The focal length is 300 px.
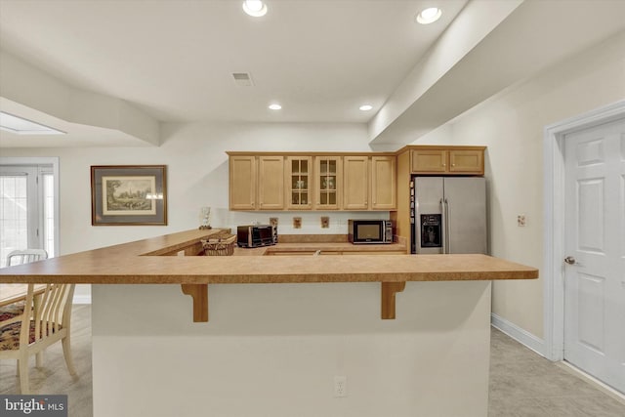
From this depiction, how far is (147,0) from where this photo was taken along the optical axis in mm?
1810

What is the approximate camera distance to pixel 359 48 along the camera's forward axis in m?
2.36

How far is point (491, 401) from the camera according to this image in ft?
7.21

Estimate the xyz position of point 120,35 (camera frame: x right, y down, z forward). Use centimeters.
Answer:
(-140, -126, 218)

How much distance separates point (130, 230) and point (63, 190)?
111cm

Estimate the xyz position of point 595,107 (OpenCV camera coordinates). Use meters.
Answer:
(2.22, -0.79, 2.34)

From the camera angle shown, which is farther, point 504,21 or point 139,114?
point 139,114

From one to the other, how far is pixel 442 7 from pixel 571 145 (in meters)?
1.82

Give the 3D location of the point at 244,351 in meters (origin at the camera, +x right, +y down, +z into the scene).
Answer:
(-0.37, 0.78, 1.64)

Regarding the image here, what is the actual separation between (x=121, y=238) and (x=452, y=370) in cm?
454

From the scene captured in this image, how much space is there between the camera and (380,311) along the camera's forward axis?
5.47ft

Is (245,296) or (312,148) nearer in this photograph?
(245,296)

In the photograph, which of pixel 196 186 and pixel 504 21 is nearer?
pixel 504 21

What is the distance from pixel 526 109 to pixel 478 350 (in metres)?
2.62

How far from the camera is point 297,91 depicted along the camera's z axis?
325 centimetres

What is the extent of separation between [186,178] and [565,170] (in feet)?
14.8

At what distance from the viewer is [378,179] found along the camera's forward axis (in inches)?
165

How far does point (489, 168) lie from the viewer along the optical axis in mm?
3705

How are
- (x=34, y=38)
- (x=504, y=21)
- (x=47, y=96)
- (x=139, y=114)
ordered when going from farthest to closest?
(x=139, y=114), (x=47, y=96), (x=34, y=38), (x=504, y=21)

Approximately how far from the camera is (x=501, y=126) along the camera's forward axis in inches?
137

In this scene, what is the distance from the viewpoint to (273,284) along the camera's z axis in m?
1.65

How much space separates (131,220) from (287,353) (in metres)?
3.75

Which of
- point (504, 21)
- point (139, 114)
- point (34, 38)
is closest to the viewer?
point (504, 21)
